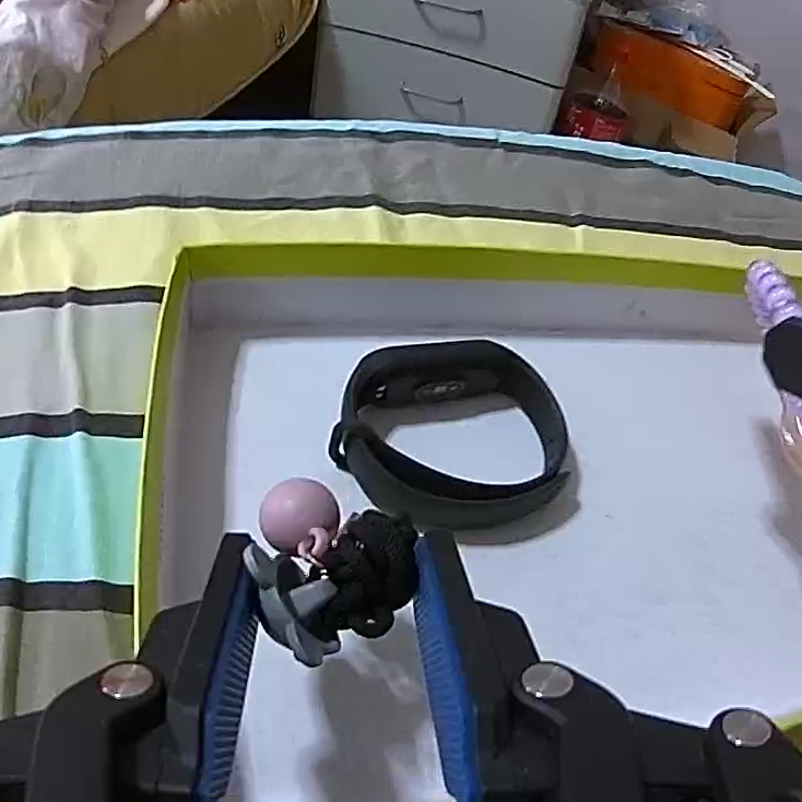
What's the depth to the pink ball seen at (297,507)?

4.8 inches

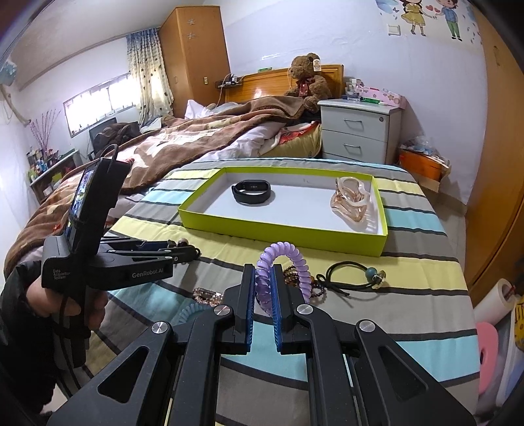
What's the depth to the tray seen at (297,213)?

11.2 inches

